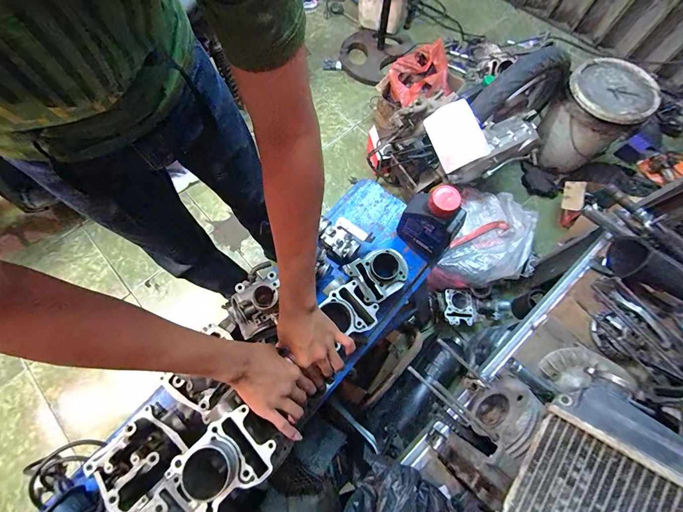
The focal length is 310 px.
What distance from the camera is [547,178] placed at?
1.259 m

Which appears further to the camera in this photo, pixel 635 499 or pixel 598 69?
pixel 598 69

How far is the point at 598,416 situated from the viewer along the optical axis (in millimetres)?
342

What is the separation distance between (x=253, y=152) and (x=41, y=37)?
50.4 centimetres

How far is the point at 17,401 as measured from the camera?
3.296 feet

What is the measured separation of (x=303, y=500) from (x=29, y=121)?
947mm

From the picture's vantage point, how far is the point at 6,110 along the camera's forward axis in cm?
24.2

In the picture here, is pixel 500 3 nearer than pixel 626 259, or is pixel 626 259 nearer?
pixel 626 259

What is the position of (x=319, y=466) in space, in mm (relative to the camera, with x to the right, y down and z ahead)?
(-56, 547, 792)

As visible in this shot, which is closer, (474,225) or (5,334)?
(5,334)

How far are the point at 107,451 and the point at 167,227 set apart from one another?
1.404ft

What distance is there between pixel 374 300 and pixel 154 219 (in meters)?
0.504

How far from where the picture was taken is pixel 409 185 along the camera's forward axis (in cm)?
115.6

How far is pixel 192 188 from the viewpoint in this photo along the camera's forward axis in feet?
4.131

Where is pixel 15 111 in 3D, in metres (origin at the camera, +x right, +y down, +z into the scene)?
(-0.265, -0.117, 0.248)

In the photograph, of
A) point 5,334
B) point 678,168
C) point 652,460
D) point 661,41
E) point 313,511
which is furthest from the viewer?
point 661,41

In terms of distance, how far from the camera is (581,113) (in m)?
1.067

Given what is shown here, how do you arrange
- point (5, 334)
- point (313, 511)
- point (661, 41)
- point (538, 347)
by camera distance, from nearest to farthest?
point (5, 334) < point (538, 347) < point (313, 511) < point (661, 41)

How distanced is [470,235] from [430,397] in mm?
539

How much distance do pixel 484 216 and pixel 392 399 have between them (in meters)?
0.689

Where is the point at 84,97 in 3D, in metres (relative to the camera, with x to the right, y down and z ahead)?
(-0.238, -0.147, 0.282)

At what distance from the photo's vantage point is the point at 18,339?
0.866ft

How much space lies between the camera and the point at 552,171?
125.6 centimetres
